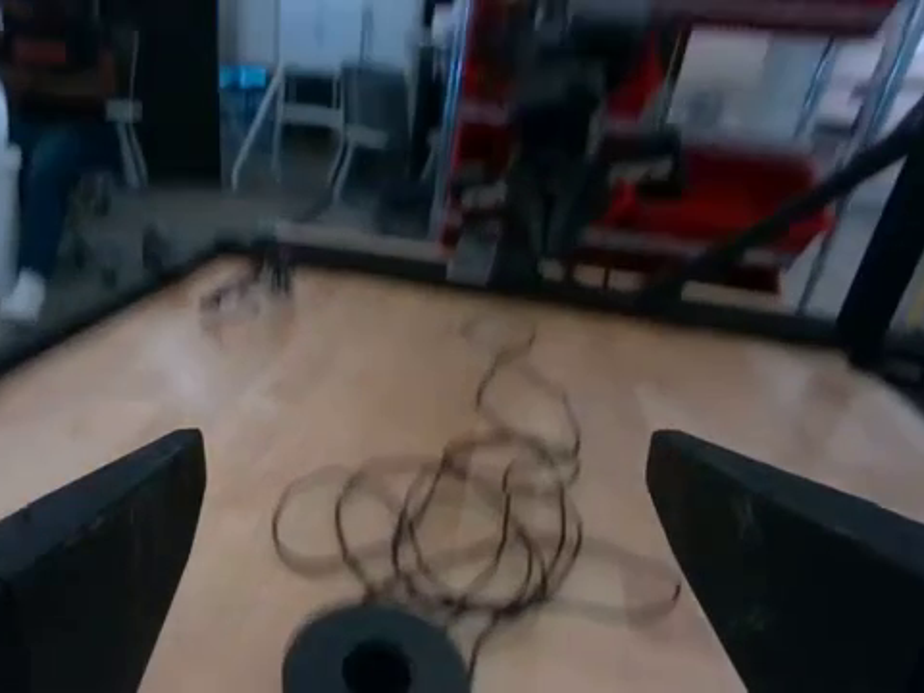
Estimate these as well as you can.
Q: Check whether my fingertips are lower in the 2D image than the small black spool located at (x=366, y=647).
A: No.
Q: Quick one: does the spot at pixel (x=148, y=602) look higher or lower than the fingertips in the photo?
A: Lower.
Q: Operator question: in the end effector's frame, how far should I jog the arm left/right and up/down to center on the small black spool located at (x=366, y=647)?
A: Left: 1 cm, down: 13 cm.
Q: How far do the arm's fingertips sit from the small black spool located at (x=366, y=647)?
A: 16 cm.
